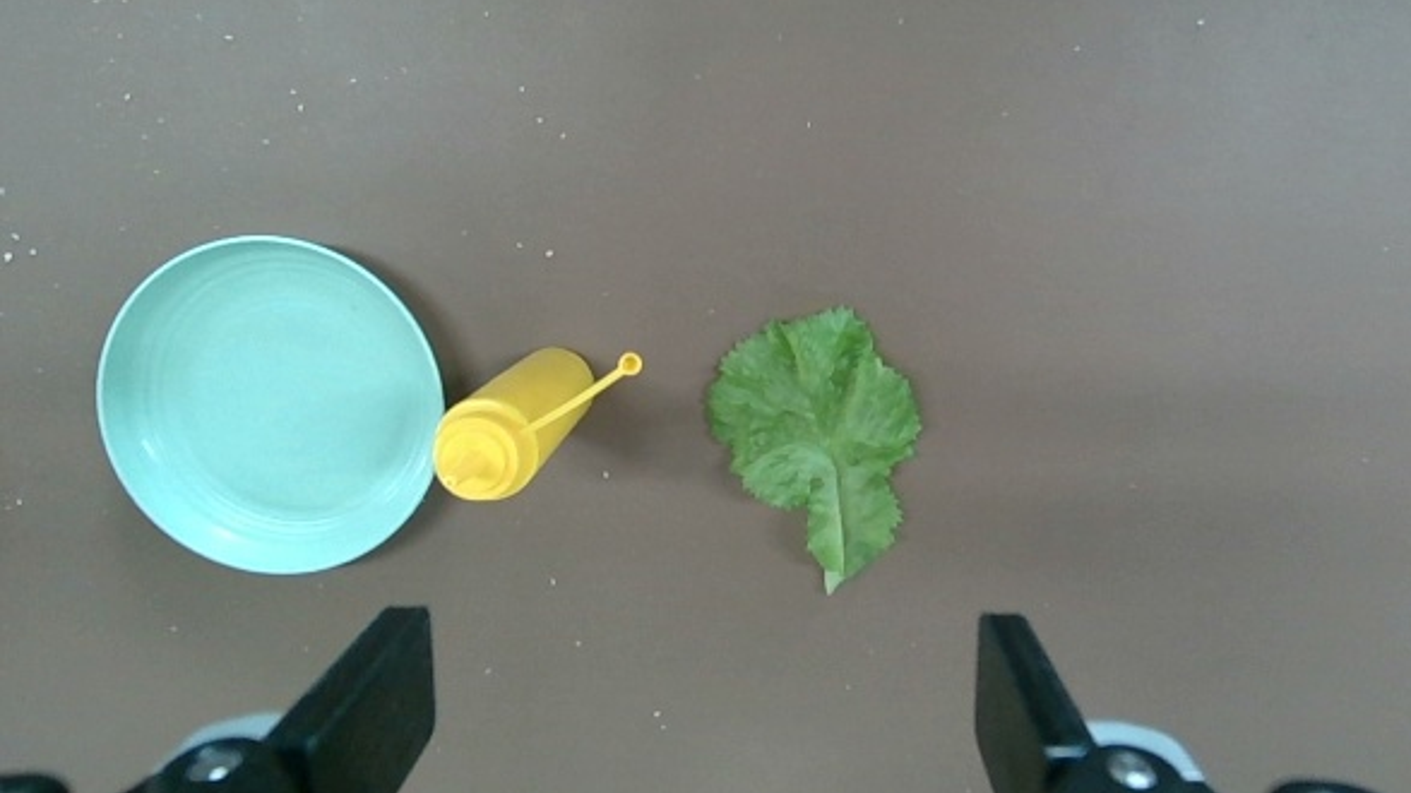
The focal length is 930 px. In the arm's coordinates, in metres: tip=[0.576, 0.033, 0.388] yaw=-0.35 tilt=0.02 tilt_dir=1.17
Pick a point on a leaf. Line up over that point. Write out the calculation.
Leaf: pixel (813, 414)
Where the gripper would land: (750, 338)
Error right in the image ≈ 0.036 m
Error up in the image ≈ -0.044 m
Image right, in the arm's axes = (cos(yaw), sin(yaw)) = (cos(-0.35), sin(-0.35)) = (0.939, -0.343)
Image up, in the arm's axes = (-sin(yaw), cos(yaw)) = (0.343, 0.939)
Move = error right × image right + error up × image up = 0.036 × (0.939, -0.343) + (-0.044) × (0.343, 0.939) = (0.019, -0.054) m
New position = tip + move = (0.576, 0.033) + (0.019, -0.054) = (0.595, -0.021) m
Length of the move = √(0.019² + (-0.054)²) = 0.057 m
Lined up to begin with (within 0.02 m)? 0.057 ≥ 0.02, so no
